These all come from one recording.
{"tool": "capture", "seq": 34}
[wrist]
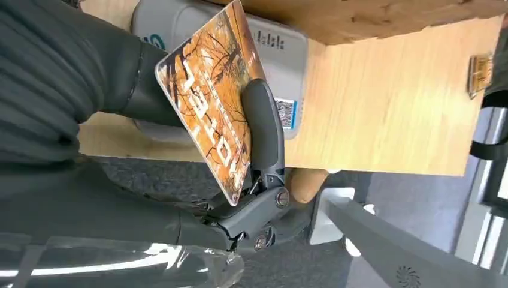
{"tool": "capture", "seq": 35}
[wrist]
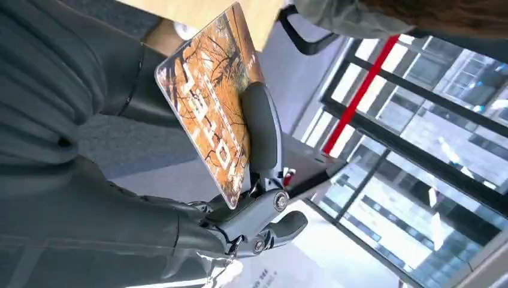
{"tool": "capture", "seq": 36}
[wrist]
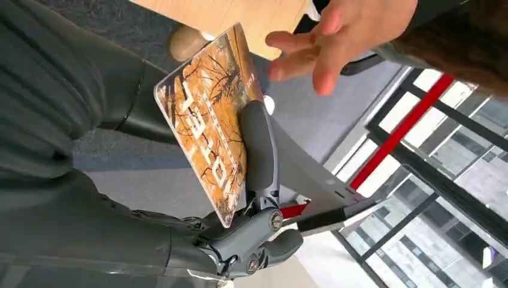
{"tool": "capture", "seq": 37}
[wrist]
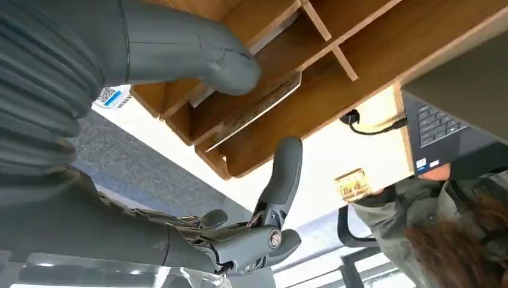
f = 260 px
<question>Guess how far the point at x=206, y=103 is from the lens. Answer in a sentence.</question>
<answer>Relative to the camera, the point at x=206, y=103 sits at a depth of 17.7 centimetres.</answer>
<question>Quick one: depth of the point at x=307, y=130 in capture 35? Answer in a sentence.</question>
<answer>Relative to the camera, the point at x=307, y=130 in capture 35 sits at a depth of 286.8 centimetres.</answer>
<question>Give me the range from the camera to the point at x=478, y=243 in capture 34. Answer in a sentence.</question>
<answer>As far as I can tell, the point at x=478, y=243 in capture 34 is 210.7 centimetres from the camera.</answer>
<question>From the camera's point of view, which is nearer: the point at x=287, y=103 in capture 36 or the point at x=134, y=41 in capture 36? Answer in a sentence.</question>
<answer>Depth-wise, of the point at x=287, y=103 in capture 36 and the point at x=134, y=41 in capture 36, the nearer is the point at x=134, y=41 in capture 36.</answer>
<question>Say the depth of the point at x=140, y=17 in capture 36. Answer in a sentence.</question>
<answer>The depth at the point at x=140, y=17 in capture 36 is 102.3 centimetres.</answer>
